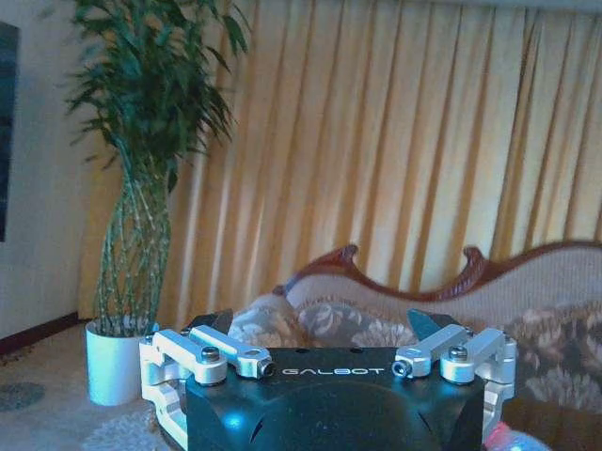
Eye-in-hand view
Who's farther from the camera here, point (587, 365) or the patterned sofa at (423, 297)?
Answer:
The farther one is the patterned sofa at (423, 297).
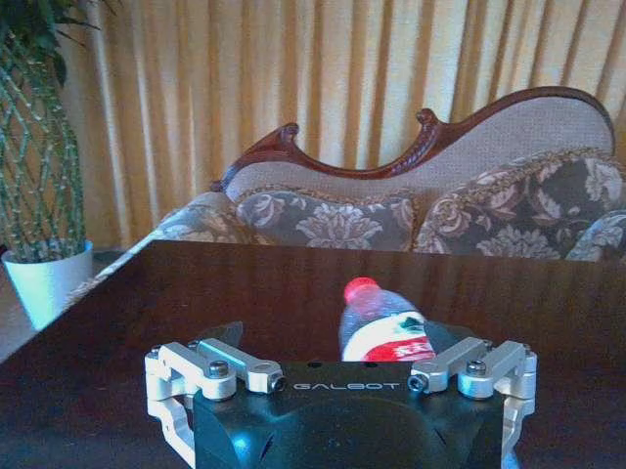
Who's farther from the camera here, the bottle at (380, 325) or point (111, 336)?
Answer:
The farther one is point (111, 336).
